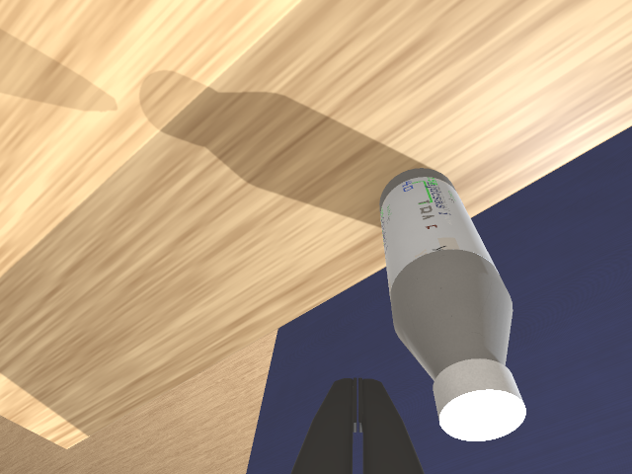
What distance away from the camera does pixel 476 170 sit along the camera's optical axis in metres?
0.256

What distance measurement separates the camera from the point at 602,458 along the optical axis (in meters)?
0.347

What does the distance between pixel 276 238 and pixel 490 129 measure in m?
0.165

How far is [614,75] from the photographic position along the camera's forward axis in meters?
0.218

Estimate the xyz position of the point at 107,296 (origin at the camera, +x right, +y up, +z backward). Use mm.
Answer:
(-173, -50, -342)

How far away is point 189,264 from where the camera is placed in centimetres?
31.7

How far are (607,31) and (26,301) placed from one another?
0.462 meters

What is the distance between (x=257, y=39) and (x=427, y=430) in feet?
1.559

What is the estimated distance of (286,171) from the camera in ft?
0.881

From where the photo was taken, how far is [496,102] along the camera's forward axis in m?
0.232

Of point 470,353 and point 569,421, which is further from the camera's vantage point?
point 569,421

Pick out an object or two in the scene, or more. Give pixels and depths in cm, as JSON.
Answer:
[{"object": "bottle", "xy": [449, 305], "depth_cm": 15.5}]

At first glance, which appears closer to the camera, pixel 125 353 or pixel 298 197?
pixel 298 197

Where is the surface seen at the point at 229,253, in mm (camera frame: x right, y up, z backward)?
(-66, -13, -309)

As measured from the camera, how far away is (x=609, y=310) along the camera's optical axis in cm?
43.7

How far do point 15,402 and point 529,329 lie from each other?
59.0 cm

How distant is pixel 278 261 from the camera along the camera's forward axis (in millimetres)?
309

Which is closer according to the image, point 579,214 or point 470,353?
point 470,353
